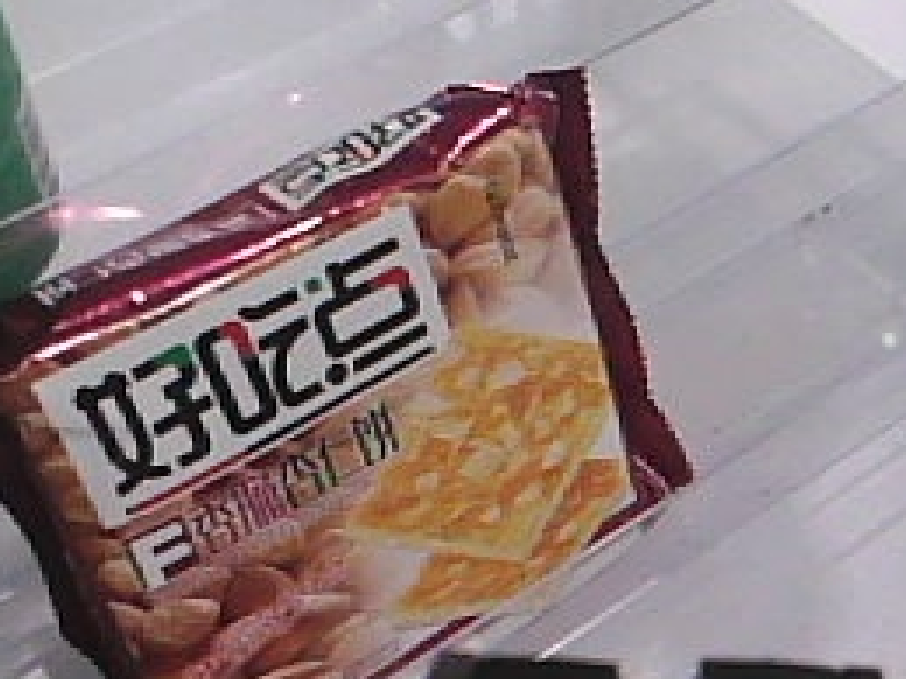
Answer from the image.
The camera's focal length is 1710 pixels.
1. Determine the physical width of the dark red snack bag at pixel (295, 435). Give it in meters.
about 0.136 m
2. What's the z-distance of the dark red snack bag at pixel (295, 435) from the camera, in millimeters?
about 346 mm
